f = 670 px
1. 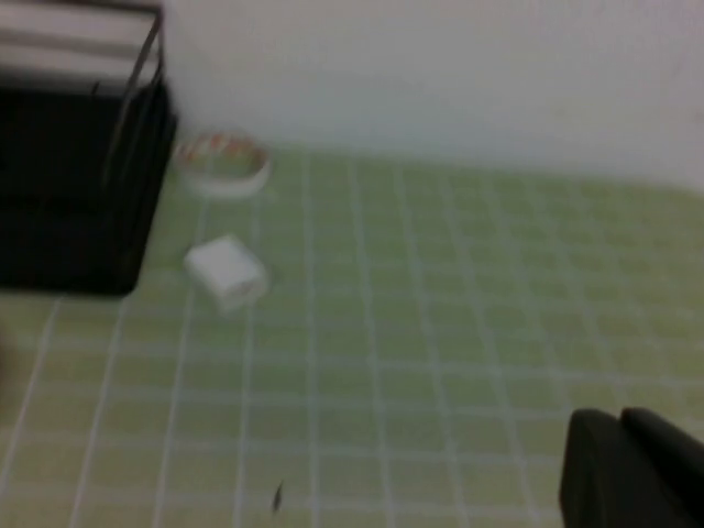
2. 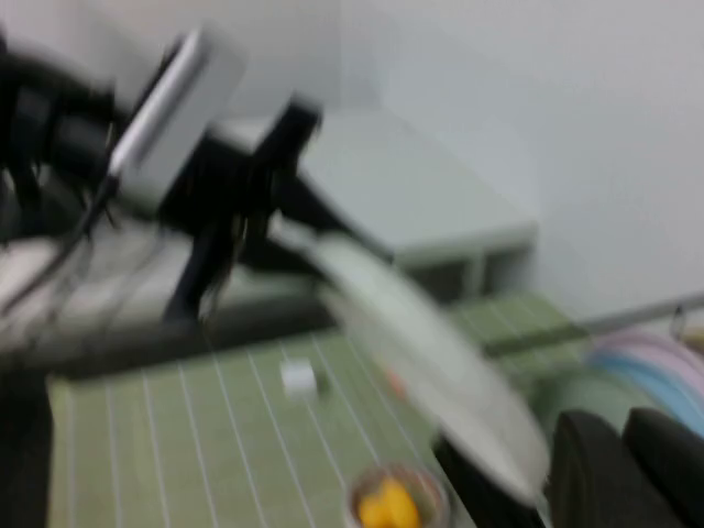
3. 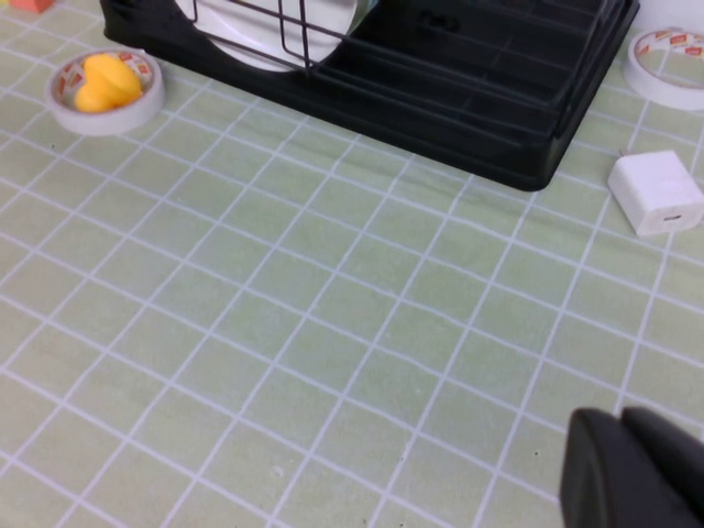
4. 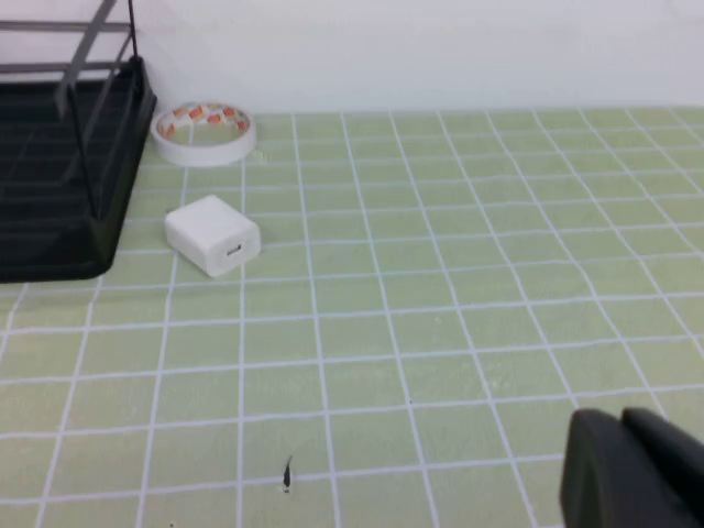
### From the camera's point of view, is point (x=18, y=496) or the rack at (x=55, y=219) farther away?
The rack at (x=55, y=219)

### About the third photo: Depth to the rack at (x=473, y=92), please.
20.1 inches

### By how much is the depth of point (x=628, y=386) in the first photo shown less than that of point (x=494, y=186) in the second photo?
19.1 inches

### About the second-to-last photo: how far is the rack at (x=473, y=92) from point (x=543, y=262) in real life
5.8 inches

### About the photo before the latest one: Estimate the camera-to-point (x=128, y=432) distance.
15.1 inches

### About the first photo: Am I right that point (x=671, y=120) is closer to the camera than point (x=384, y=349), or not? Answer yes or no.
No

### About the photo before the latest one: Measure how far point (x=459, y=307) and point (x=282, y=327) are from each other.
4.5 inches

